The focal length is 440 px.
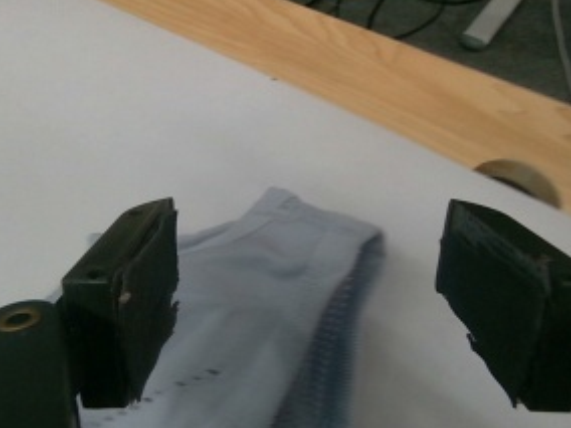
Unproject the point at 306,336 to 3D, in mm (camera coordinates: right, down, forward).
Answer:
(8, 49, 176)

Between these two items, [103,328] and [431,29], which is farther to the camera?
[431,29]

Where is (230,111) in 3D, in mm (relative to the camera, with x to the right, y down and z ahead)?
(-34, -62, 262)

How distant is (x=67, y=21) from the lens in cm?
31.3

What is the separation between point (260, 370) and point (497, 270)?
112 mm

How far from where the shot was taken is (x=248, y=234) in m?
0.198

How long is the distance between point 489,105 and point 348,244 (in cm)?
16.5

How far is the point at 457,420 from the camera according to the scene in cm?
17.5

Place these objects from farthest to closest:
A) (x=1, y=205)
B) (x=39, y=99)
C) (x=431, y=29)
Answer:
(x=431, y=29)
(x=39, y=99)
(x=1, y=205)

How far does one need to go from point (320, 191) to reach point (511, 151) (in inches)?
4.97

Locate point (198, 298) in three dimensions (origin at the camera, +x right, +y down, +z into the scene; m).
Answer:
(-0.037, 0.036, 0.184)

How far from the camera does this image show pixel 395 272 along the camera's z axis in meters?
0.208

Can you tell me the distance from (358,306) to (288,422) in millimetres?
58

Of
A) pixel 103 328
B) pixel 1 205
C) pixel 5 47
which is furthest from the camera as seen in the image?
pixel 5 47

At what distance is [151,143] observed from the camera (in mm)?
250

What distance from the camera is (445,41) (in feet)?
4.089

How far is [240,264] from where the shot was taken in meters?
0.191

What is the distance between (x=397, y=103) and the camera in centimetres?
29.1

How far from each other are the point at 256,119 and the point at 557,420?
0.202 metres

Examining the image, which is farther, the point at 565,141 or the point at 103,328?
the point at 565,141

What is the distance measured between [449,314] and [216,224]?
0.117 meters

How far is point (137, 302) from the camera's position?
74mm

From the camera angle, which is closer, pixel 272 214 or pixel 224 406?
pixel 224 406
